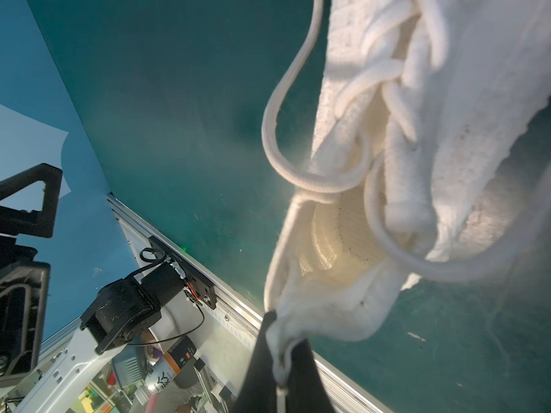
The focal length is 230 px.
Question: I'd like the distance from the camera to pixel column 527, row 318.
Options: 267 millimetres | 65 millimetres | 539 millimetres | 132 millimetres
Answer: 132 millimetres

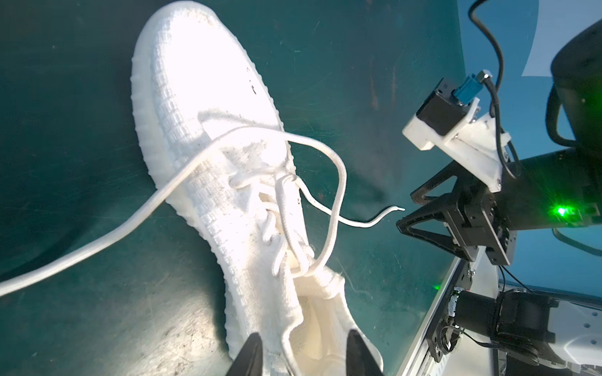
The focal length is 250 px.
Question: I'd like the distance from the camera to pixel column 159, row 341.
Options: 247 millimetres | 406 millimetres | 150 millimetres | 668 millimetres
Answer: 150 millimetres

